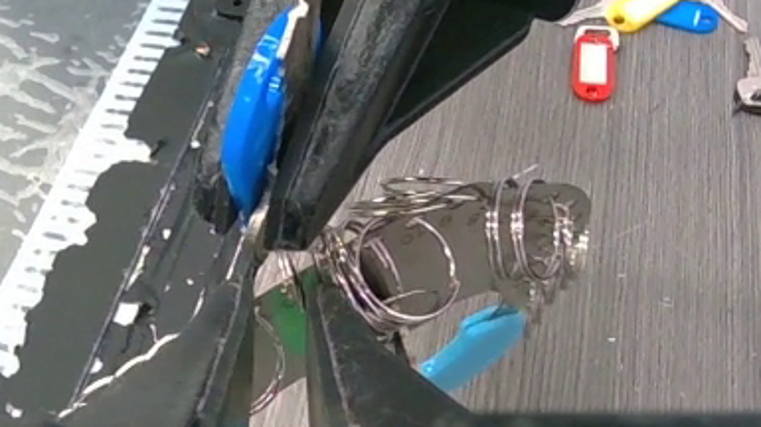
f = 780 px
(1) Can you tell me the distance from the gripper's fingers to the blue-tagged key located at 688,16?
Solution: approximately 0.407 m
